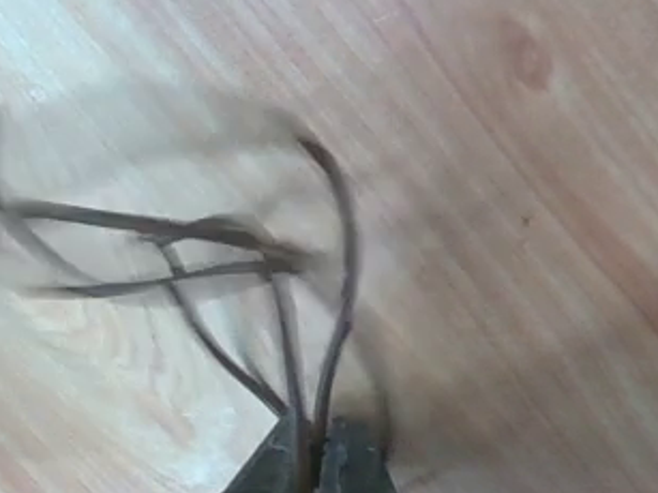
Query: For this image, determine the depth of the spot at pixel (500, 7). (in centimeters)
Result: 11.6 centimeters
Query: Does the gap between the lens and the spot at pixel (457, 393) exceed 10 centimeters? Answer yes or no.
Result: Yes
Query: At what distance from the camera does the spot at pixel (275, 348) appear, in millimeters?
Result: 149 millimeters
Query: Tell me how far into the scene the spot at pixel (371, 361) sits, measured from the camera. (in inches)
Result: 5.6 inches
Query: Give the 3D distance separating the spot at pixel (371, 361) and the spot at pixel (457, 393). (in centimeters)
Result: 1.4 centimeters
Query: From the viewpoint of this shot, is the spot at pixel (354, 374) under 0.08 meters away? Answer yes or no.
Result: No
